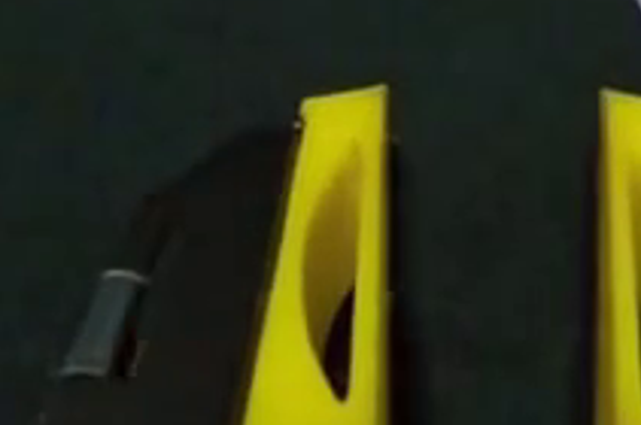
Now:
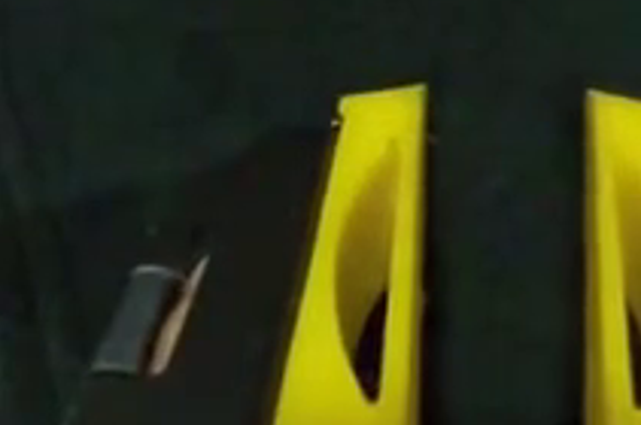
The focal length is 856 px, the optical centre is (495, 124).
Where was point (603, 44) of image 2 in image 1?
out of view
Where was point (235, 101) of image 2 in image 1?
out of view
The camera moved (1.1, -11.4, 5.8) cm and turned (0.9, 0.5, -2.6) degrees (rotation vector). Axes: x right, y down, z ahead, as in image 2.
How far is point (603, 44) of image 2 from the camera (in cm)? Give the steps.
Same point in image 1: out of view, so can't triangulate
Depth by eye ~ 20.7 cm
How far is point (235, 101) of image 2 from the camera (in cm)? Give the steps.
Same point in image 1: out of view, so can't triangulate
Depth by eye ~ 19.2 cm
